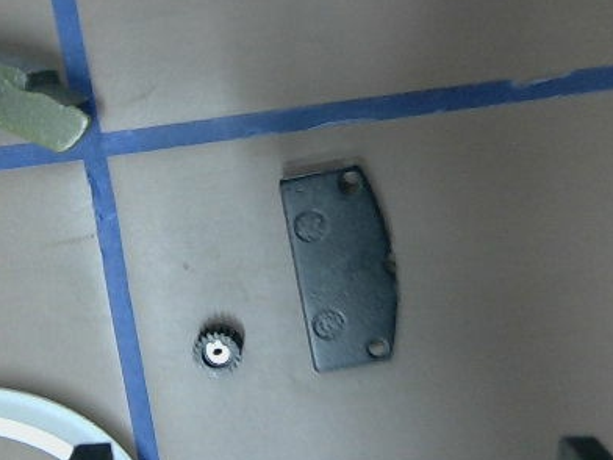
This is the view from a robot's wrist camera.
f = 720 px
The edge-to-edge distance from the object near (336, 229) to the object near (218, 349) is 0.034 m.
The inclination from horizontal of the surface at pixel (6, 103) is 12°.
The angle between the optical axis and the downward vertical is 17°.
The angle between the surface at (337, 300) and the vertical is 81°.
